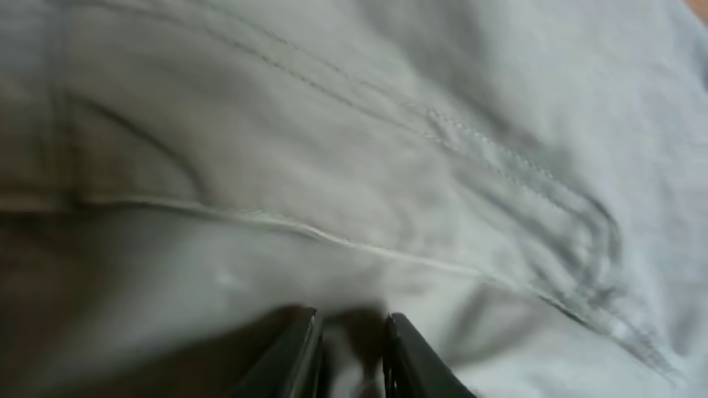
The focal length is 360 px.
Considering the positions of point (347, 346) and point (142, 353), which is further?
point (347, 346)

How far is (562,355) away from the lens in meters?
0.13

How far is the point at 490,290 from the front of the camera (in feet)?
0.40

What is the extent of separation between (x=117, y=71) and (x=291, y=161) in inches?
1.65

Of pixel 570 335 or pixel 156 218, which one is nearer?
pixel 156 218

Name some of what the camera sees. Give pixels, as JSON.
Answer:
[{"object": "gray cloth", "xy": [387, 144]}]

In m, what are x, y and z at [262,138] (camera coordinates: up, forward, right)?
(0.015, 0.089, -0.023)

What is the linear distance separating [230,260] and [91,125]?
0.04 metres

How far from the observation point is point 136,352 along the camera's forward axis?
0.252 ft

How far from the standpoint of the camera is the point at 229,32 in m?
0.09

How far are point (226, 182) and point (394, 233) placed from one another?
4.7 cm

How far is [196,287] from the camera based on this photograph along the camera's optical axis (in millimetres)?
83

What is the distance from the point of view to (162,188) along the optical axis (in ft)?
0.26

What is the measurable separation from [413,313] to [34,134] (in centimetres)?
10.0

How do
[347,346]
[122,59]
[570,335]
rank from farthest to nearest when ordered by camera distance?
[570,335] > [347,346] > [122,59]

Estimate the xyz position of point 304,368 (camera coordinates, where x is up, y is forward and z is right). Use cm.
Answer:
(-3.4, 7.3, -1.0)

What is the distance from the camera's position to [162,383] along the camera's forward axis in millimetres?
79

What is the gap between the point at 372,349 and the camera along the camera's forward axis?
0.10 metres
